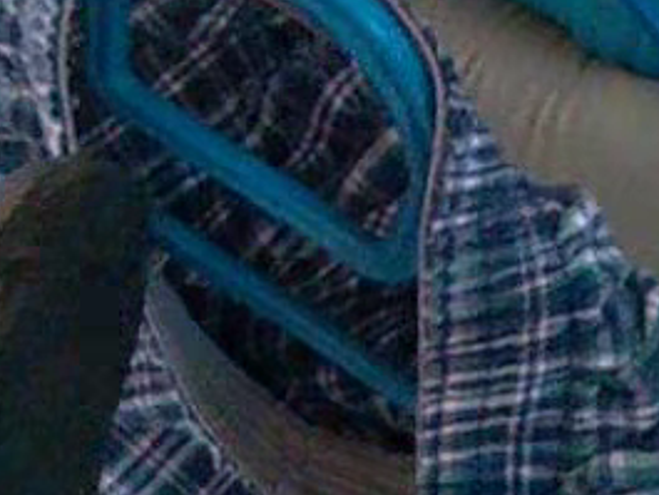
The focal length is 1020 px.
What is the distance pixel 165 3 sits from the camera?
0.672 ft

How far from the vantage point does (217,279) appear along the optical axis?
0.225 meters

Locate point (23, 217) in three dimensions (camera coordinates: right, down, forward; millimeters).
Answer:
(-25, -3, 83)

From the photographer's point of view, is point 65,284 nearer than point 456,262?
Yes

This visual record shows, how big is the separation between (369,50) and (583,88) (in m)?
0.533

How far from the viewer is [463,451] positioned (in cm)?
19.0

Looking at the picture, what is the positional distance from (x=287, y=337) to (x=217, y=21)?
76mm

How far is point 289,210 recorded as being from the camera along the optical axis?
7.80 inches

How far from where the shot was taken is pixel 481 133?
176mm

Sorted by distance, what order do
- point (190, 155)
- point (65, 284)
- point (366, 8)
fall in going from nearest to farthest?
point (65, 284) → point (366, 8) → point (190, 155)

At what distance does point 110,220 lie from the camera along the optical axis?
92 mm

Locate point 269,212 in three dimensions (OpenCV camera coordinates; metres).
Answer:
(-0.012, -0.008, 0.210)

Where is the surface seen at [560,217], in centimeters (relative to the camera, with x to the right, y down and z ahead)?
(4.3, -0.6, 18.1)

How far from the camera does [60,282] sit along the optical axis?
0.265 feet

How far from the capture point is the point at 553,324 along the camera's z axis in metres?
0.181

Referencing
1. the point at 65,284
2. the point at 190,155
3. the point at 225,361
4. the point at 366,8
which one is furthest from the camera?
the point at 225,361

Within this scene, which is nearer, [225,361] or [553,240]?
[553,240]

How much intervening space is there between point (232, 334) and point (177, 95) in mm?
63

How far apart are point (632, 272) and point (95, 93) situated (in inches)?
4.24

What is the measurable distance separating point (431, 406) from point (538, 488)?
0.025 m

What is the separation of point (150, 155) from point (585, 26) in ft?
1.646

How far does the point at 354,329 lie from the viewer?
0.225m
